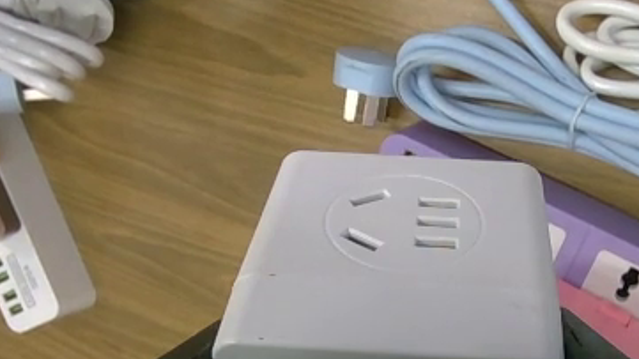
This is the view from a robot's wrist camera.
**Question:** Drawing a vertical line through the grey cube socket, how many of the purple strip and the grey cube socket lie strictly to its left in the picture: none or one?
**Answer:** none

**Question:** If the gripper were lined up over the purple strip but meant to reach the loose plug, which way should it shift in the image, left or right?
**Answer:** left

**Question:** After turning the picture upside down, would the grey cube socket end up nearer the bottom edge than the loose plug?
**Answer:** no

**Question:** If the grey cube socket is ranked as more distant from the camera than the loose plug, is that ranking correct or wrong?
**Answer:** wrong

**Question:** If someone denied that the loose plug is nearer the camera than the grey cube socket, would they be right or wrong?
**Answer:** right

